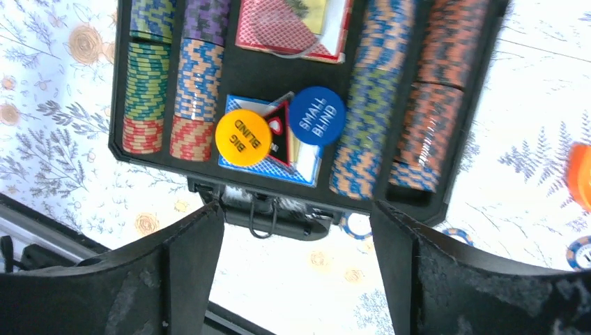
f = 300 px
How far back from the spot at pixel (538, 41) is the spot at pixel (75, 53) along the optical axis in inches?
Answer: 2.7 inches
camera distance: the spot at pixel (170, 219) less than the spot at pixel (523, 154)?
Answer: no
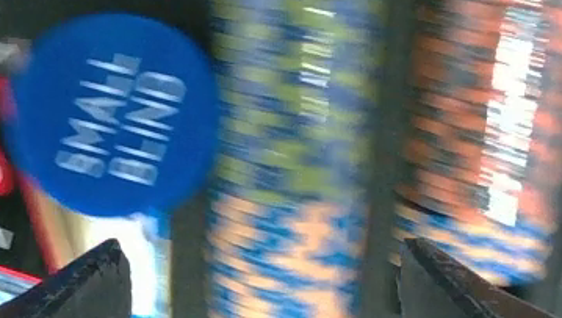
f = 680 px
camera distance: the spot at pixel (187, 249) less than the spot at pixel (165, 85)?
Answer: no
